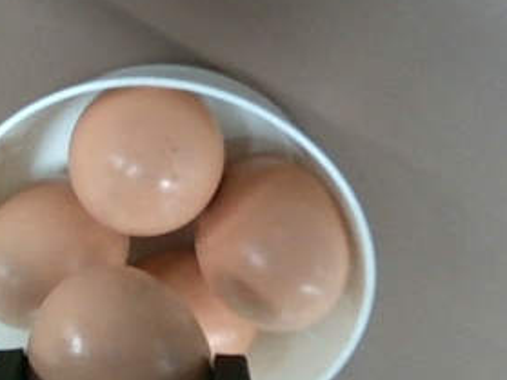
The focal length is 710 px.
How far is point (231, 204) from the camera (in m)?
0.188
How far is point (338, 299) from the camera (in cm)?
20.1
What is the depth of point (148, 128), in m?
0.173
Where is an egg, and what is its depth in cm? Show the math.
Location: (148, 153)
Edges: (69, 161), (224, 161)
Size in pixels = 224 - 69 = 155 px
Physical size ≈ 4.0 cm
Distance = focal length * physical size / size in pixels = 710 * 4.0 / 155 = 18.3 cm
